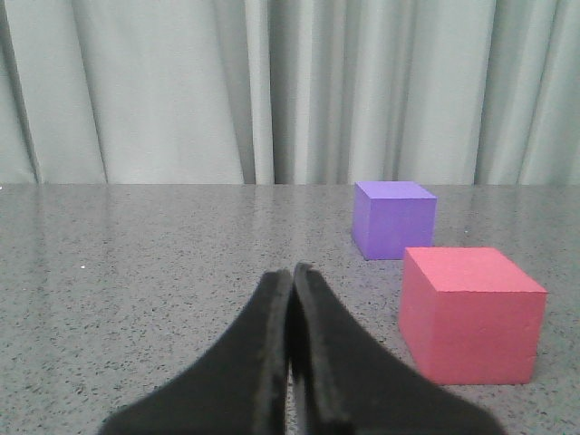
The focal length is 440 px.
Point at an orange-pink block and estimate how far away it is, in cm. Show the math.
Position in the image: (472, 310)
Opposite edges: (399, 315), (542, 315)
Size in pixels = 542 − 399 = 143 px
Real size ≈ 8.5 cm
Distance from the camera = focal length × real size / size in pixels = 440 × 8.5 / 143 = 26.2 cm
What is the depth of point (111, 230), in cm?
47.1
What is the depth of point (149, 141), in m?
0.64
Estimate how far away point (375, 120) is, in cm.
64.9
